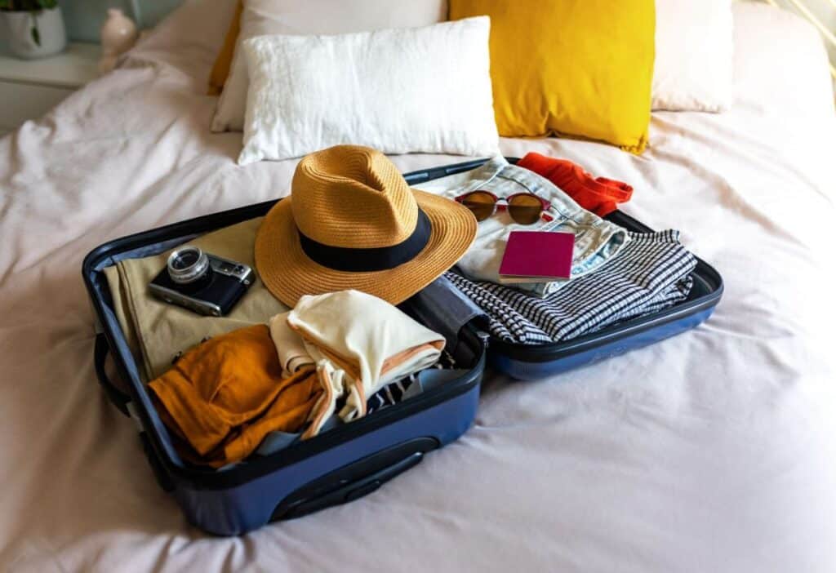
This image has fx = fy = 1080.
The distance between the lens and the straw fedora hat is 1.46 meters.
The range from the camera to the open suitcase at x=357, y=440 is 1.24 meters.
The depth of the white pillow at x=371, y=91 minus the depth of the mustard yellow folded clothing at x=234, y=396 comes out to 0.65 meters.
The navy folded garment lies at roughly 1.45 meters from the camera.
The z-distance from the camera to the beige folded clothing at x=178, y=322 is 1.40 meters.
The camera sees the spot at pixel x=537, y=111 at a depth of 2.03 meters.
